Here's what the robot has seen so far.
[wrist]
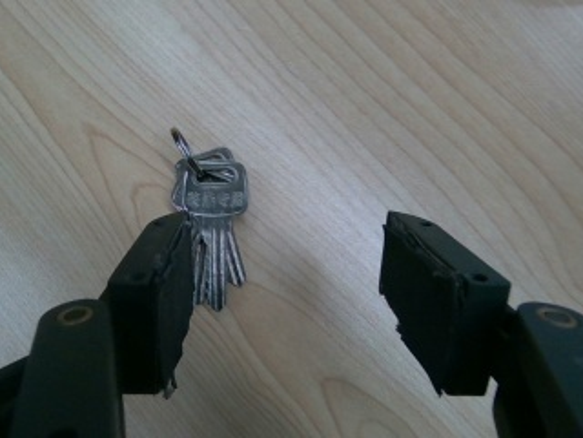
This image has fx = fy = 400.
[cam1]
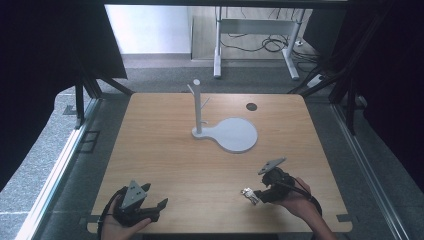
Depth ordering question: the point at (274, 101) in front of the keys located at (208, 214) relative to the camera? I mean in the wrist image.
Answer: no
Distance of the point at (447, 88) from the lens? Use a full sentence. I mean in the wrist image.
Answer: The point at (447, 88) has a depth from the camera of 16.7 centimeters.
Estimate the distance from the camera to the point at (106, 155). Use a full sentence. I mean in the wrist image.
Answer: Looking through the camera, the point at (106, 155) is about 14.6 centimeters away.
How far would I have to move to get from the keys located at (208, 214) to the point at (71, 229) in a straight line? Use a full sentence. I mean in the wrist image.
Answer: Taking depth into account, the keys located at (208, 214) and the point at (71, 229) are 5.3 centimeters apart.
